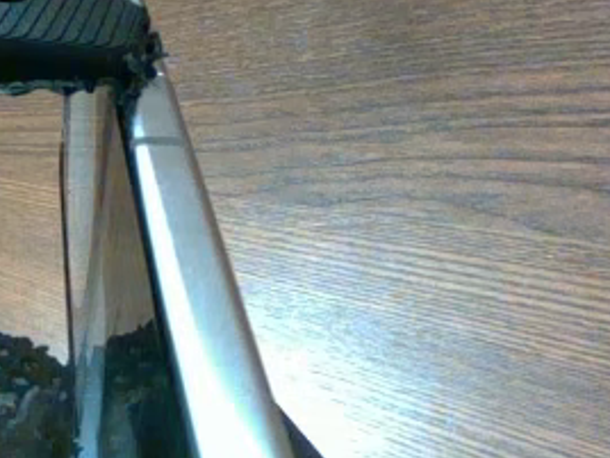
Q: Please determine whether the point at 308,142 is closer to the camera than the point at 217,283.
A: Nope
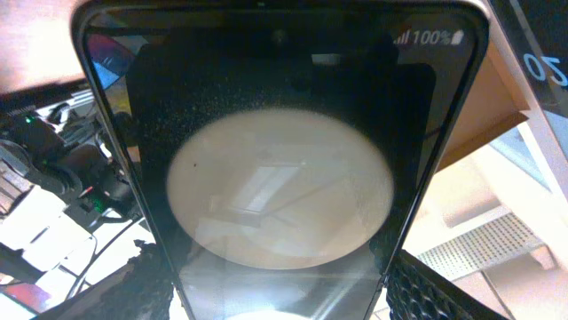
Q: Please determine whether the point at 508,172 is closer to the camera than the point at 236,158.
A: Nope
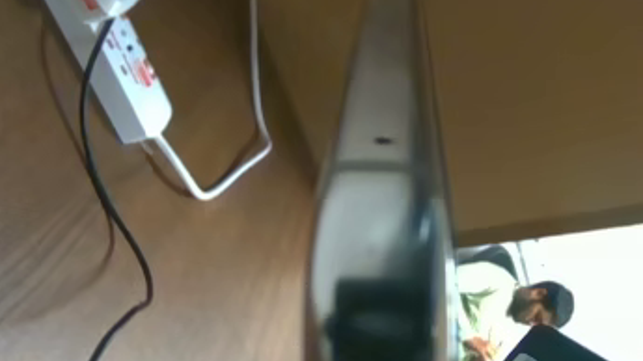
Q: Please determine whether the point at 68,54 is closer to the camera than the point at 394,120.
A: Nope
